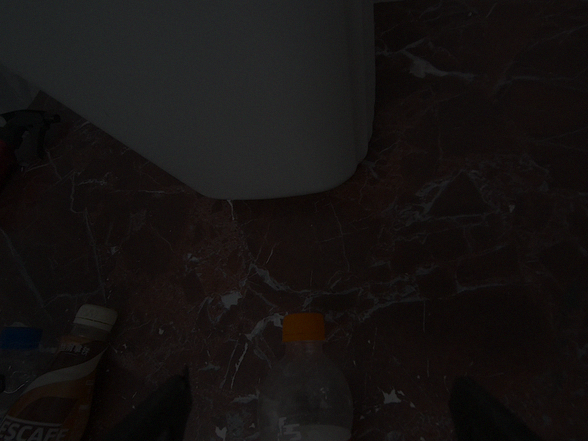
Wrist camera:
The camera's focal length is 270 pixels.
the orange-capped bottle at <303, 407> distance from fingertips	7.8 cm
